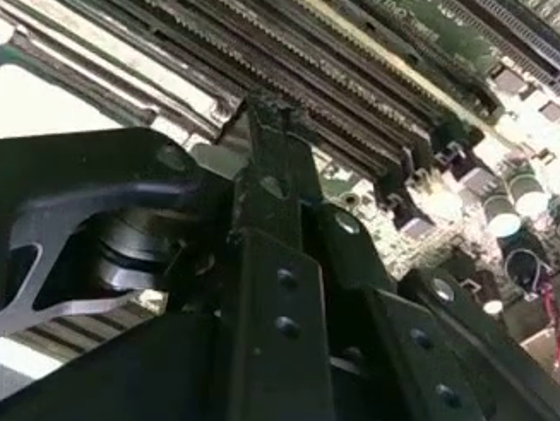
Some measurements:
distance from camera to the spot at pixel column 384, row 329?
The camera is separated from the spot at pixel column 384, row 329 by 94 mm.

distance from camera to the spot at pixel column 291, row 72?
The camera is separated from the spot at pixel column 291, row 72 by 163 mm.

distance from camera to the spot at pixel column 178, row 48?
The camera is separated from the spot at pixel column 178, row 48 by 158 mm.

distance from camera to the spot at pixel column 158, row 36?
The camera is separated from the spot at pixel column 158, row 36 by 156 mm.

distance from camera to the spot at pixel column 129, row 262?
The camera is separated from the spot at pixel column 129, row 262 by 107 mm.

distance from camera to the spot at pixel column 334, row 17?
The camera is separated from the spot at pixel column 334, row 17 by 147 mm.

